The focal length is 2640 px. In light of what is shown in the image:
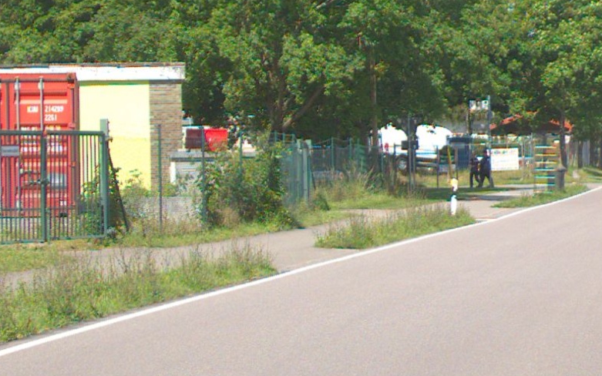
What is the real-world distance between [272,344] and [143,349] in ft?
4.08

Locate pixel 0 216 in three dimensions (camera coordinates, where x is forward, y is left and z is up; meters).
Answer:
(41.13, 4.66, -0.44)

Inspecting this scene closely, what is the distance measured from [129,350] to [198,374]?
8.37 feet

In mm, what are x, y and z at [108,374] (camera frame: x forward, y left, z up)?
(18131, 1316, -1271)

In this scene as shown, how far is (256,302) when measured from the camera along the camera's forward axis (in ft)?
90.2

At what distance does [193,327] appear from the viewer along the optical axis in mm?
23491

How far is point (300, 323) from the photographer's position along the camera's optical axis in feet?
78.0

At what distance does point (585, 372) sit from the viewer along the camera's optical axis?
18.4m

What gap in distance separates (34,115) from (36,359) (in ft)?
93.0

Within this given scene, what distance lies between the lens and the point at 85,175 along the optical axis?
47902mm

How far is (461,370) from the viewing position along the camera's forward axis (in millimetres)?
18582

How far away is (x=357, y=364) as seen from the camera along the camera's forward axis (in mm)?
18970

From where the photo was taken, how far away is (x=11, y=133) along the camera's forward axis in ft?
157

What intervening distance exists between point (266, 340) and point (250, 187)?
32.0m

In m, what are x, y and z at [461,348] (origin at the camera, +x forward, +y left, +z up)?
(20.72, -1.26, -1.26)

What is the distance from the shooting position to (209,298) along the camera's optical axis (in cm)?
2792
